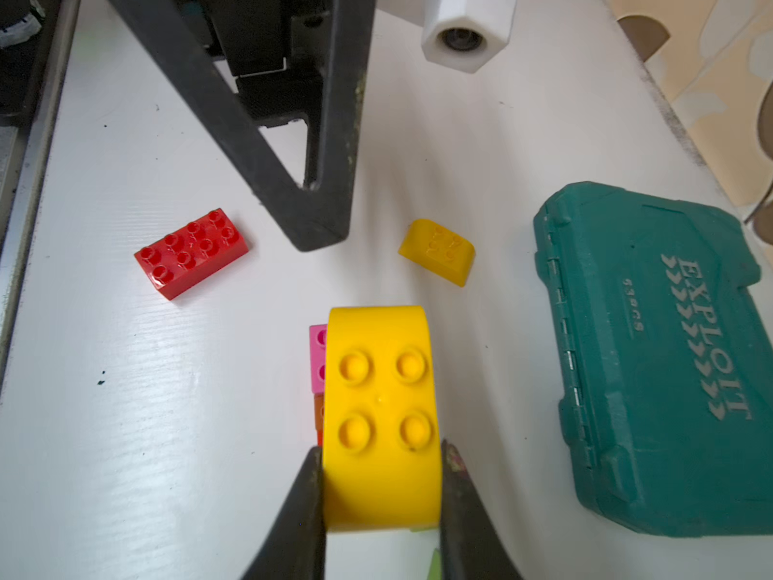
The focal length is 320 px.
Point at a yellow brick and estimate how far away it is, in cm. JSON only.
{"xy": [382, 462], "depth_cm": 8.5}
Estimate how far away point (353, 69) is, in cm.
8.0
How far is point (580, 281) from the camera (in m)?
0.249
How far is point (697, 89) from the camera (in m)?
0.453
